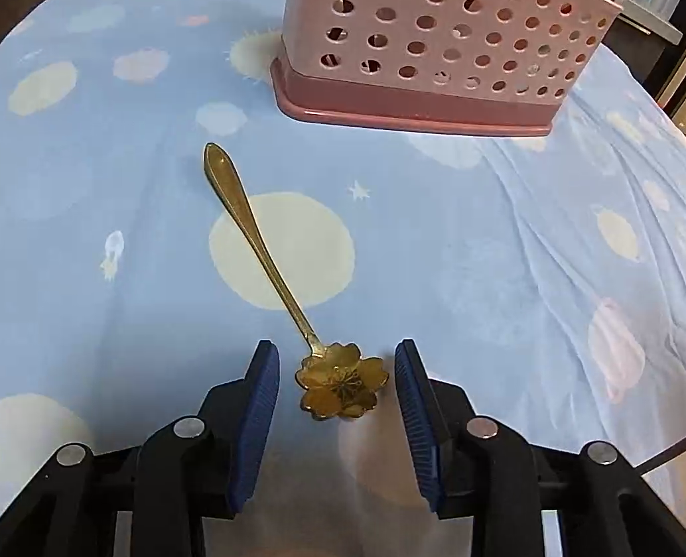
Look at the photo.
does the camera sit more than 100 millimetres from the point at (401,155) yes
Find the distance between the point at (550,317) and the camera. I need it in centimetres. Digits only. 16
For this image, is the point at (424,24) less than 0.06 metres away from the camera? no
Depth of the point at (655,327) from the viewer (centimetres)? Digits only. 17
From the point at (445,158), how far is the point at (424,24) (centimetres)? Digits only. 7
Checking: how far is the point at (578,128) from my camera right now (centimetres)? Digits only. 25
